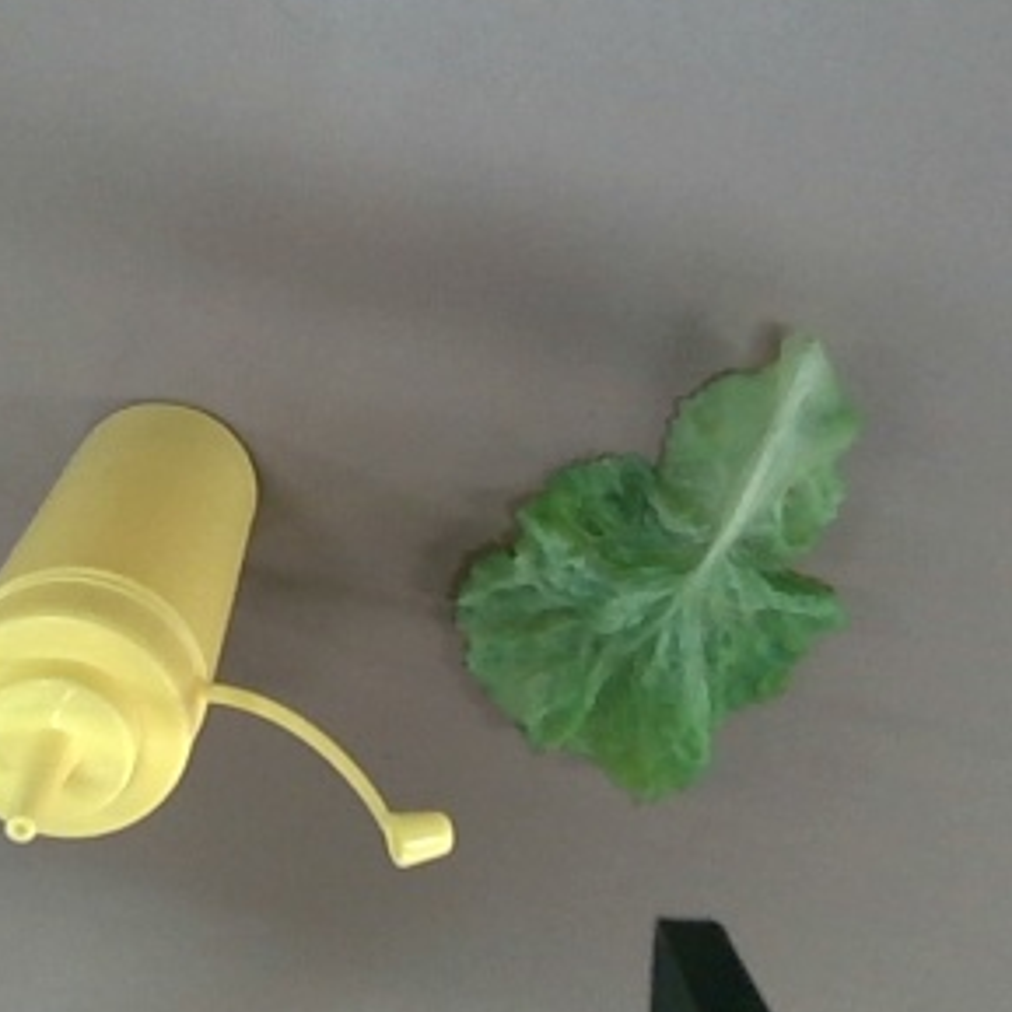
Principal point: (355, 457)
How is the leaf positioned relative to the camera? Give its x, y, z in cm, where the axes are x right, y down, z forward.
(9.8, 5.1, 45.8)
so where's the yellow bottle relative to the camera? x, y, z please, in cm, axes x right, y down, z forward.
(-6.3, 5.3, 31.0)
